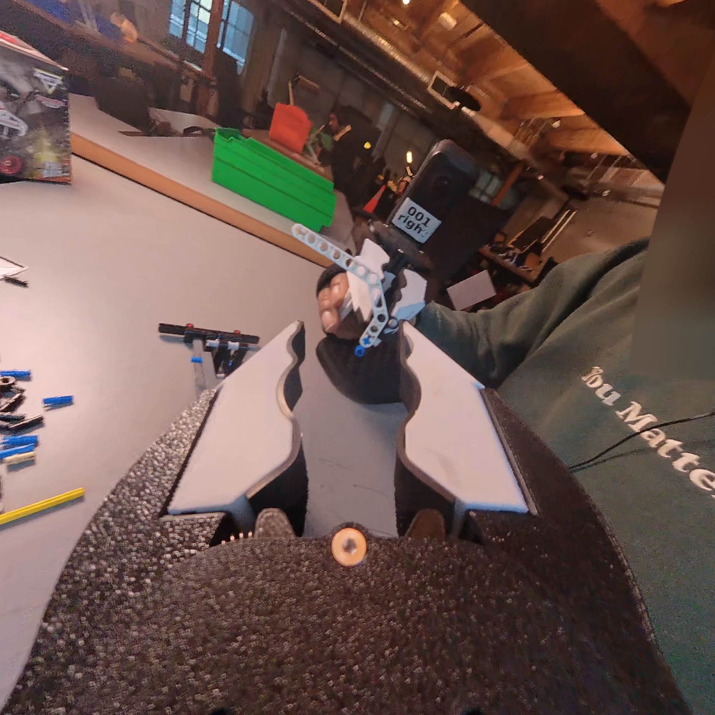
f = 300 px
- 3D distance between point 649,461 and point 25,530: 37.7 cm.
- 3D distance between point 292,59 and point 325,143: 238.9 cm.
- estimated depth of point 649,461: 20.1 cm.
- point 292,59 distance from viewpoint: 456.1 cm.
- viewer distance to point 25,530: 16.1 cm.
